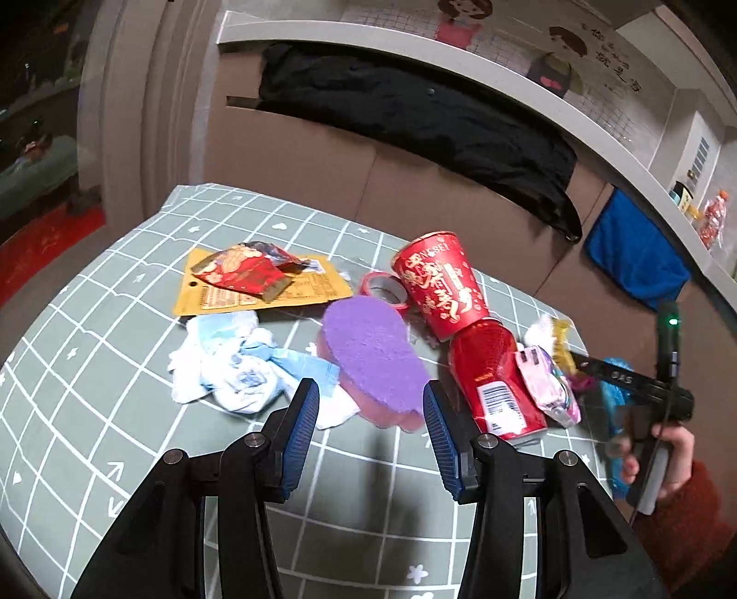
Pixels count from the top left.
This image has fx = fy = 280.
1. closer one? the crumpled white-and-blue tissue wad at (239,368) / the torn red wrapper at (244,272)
The crumpled white-and-blue tissue wad.
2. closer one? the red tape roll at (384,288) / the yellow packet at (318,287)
The yellow packet.
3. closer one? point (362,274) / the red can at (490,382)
The red can at (490,382).
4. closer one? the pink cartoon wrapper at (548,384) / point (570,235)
The pink cartoon wrapper at (548,384).
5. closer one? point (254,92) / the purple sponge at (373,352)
The purple sponge at (373,352).
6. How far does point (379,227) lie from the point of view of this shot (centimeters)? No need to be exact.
About 59cm.
